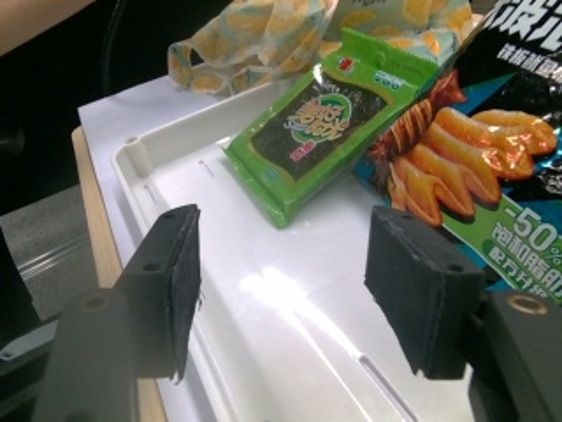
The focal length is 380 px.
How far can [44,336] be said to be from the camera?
1.229 feet

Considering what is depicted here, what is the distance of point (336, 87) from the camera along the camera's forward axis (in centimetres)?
31.3

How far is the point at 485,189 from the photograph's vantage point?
0.179m

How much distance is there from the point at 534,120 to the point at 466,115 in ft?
0.102

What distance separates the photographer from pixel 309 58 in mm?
359

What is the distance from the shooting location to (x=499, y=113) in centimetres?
17.5

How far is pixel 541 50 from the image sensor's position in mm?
167

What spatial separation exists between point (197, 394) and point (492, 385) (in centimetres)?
15.9

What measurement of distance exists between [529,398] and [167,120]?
43.4 cm

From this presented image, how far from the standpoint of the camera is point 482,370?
0.069 meters

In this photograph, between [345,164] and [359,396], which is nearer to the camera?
[359,396]

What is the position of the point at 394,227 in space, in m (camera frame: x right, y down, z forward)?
(0.026, 0.004, 0.092)

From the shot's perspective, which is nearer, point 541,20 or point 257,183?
point 541,20

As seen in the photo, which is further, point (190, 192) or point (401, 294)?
point (190, 192)

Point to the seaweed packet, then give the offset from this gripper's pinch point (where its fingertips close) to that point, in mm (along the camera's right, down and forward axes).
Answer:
(309, 123), offset (23, -76, 194)

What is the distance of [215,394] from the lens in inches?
5.94

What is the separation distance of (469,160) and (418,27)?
0.227 metres

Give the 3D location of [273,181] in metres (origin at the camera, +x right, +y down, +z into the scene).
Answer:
(-0.006, -0.021, 0.282)
